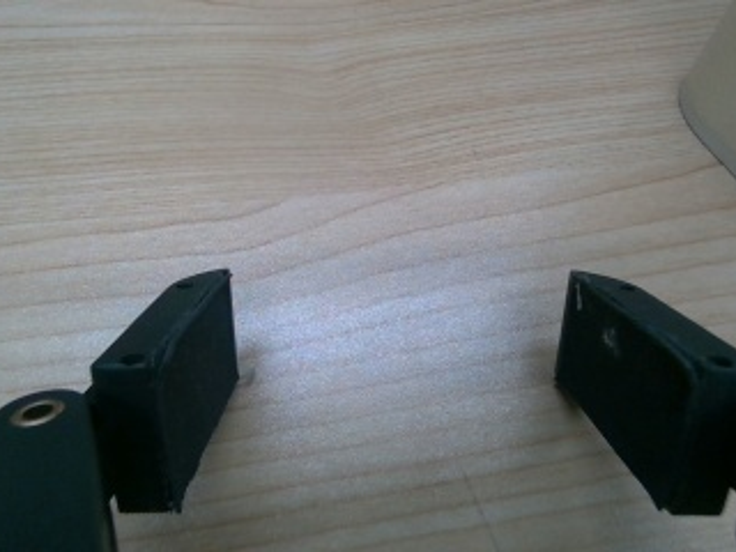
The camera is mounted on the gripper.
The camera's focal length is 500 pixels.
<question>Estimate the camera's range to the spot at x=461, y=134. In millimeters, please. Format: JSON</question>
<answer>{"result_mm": 140}</answer>
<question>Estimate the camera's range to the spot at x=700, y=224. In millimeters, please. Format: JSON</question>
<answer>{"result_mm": 128}</answer>
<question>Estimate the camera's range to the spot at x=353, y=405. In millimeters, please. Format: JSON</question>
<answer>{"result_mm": 102}</answer>
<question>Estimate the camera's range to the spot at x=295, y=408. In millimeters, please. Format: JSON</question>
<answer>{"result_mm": 101}</answer>
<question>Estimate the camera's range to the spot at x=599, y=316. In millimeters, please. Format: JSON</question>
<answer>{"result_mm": 77}</answer>
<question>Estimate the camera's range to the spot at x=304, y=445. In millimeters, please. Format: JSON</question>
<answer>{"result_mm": 98}</answer>
